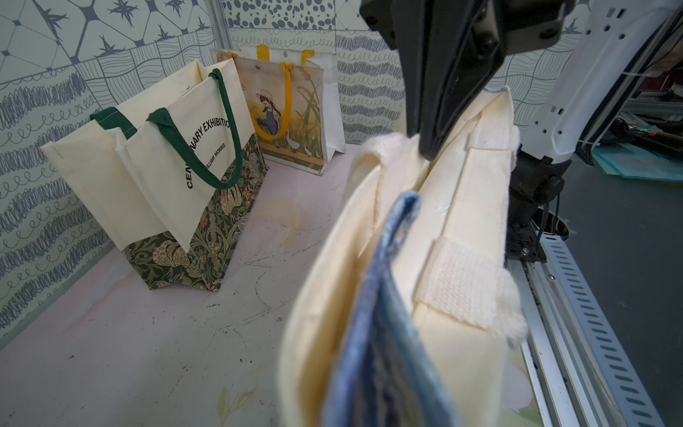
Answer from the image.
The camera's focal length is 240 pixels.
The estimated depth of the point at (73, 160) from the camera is 25.0cm.
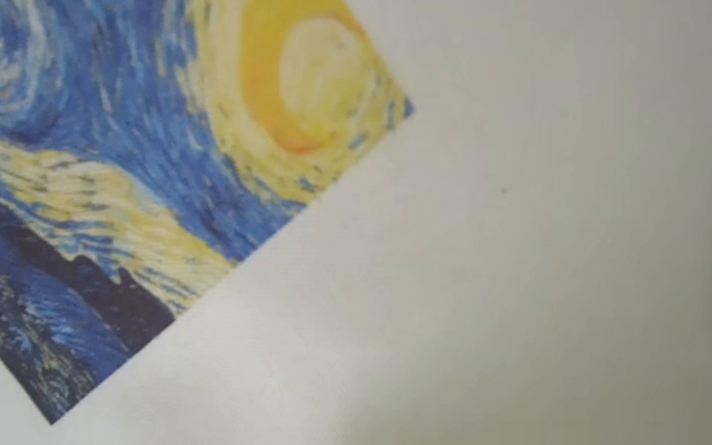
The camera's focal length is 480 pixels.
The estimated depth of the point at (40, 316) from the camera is 11.4cm.
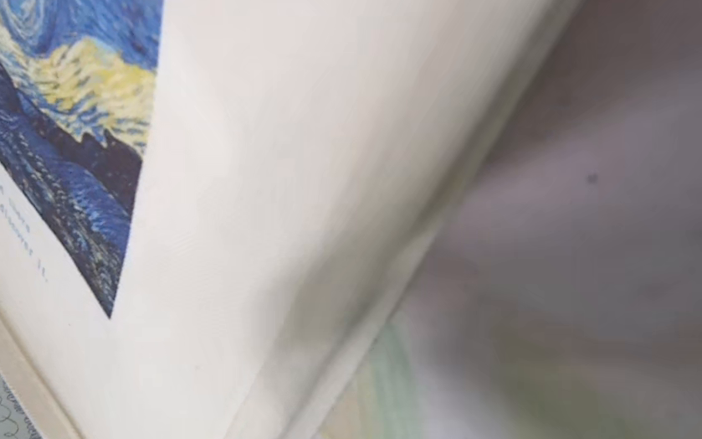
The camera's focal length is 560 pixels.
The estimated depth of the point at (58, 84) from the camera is 14.1cm.
